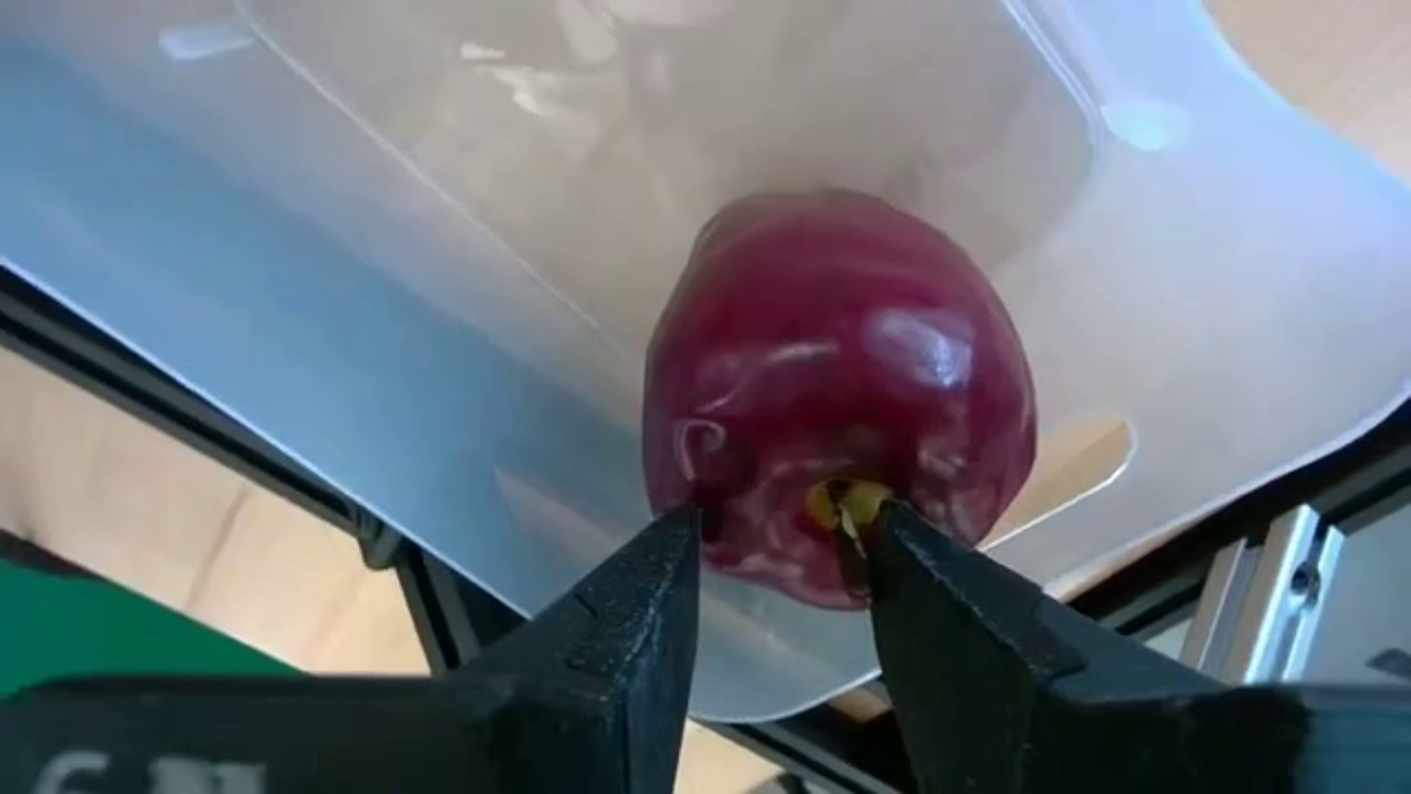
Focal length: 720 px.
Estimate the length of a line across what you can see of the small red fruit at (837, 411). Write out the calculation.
True size: about 6.1 cm
Edge pixels: (757, 583), (925, 224)
Size in pixels = sqrt((925 - 757)^2 + (583 - 224)^2) = 396 px
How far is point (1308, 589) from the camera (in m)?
0.204
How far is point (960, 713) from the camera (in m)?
0.073
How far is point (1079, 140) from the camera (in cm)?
15.6
